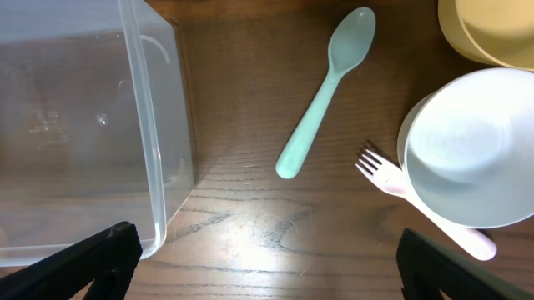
[request] How far in the gripper's pointing direction does the spoon @ 351,38 lie beyond the fingertips? A rough figure will do. Tell me briefly.
[reply] 17 cm in the pointing direction.
[request] I'm trying to aim at the spoon @ 351,38 — tell me the sideways and up/down shift. A rough figure will do. Tell me briefly.
[reply] 7 cm to the right and 6 cm up, roughly.
[request] Compared with the jaws, is the container @ 97,170 on the left or the right? Tell me briefly.
[reply] Should be left.
[request] The gripper must shift which way to line up with the white bowl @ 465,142, left or right? Tell me briefly.
[reply] Right, as far as I can tell.
[request] Camera distance of the container @ 97,170? A rough figure will do. Tell me briefly.
[reply] About 28 cm from the camera.
